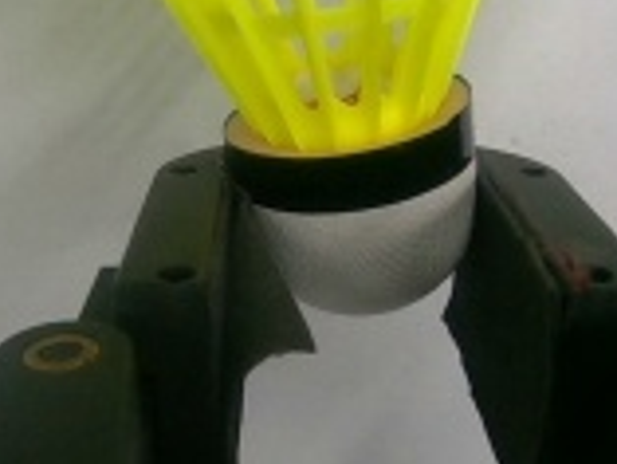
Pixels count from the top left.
Let me know the depth of pixel (x=595, y=277). [inches] 3.2 inches
Please tell me the depth of pixel (x=68, y=426) as seen from the camera. [inches] 2.6 inches
What's the z-distance of pixel (x=37, y=13) from the camera? [inches] 4.8 inches
What's the depth of pixel (x=237, y=257) in this frame? [inches] 3.6 inches
Can you tell if pixel (x=56, y=206) is more than 2 inches away from the camera? (Y/N) Y
